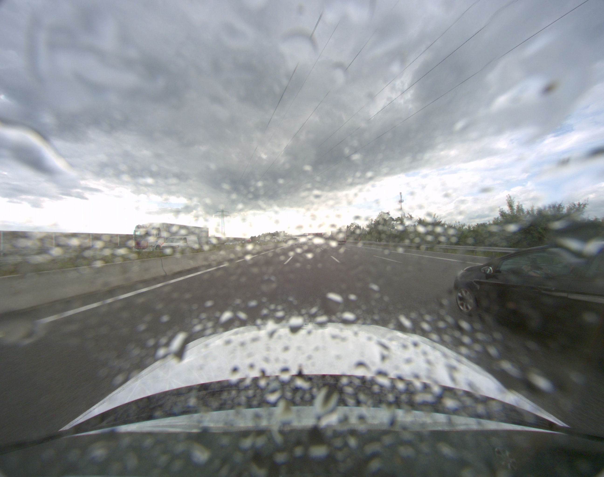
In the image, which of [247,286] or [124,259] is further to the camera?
[124,259]

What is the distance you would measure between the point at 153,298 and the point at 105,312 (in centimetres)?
117

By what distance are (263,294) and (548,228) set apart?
2437 cm

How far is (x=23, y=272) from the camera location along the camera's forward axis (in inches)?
237

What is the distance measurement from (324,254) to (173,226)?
80.2 feet

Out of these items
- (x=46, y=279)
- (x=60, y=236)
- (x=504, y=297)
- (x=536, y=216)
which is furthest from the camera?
(x=60, y=236)

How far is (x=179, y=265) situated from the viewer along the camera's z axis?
1116cm

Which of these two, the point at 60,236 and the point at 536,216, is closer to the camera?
the point at 536,216

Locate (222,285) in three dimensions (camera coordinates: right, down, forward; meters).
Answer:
(-2.79, 1.60, 7.54)

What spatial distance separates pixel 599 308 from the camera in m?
2.37

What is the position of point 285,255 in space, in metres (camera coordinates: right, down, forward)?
(-1.95, 1.71, 21.38)

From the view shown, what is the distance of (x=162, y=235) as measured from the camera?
30917mm

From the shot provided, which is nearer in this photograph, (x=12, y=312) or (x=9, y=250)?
(x=12, y=312)

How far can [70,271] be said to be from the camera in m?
6.15

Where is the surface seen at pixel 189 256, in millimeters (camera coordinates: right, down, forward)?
(-6348, 1023, 12288)

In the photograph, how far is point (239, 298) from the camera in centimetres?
590

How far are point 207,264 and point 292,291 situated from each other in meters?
9.33

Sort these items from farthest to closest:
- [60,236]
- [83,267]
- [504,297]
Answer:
[60,236] > [83,267] > [504,297]

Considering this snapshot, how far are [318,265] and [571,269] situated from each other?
403 inches

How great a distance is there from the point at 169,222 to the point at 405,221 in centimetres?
6110

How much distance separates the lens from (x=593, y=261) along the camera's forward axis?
254 centimetres

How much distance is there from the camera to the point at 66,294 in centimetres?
593

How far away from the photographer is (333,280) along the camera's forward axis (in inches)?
320
